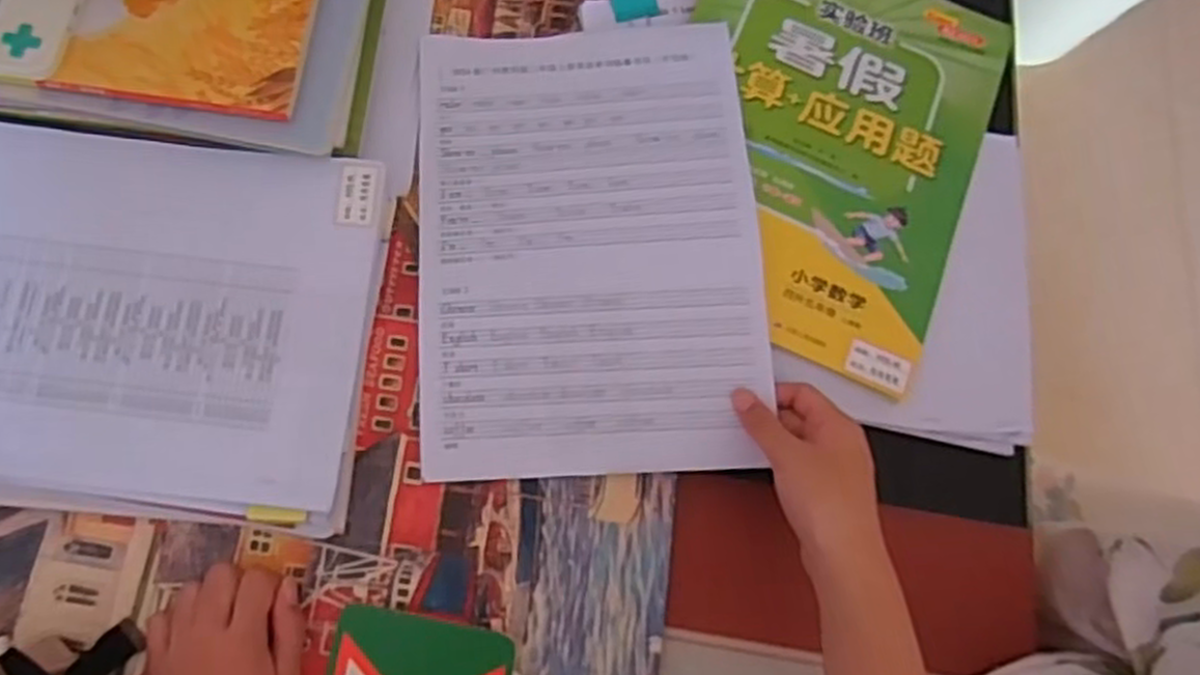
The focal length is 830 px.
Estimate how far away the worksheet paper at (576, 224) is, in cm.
52.6
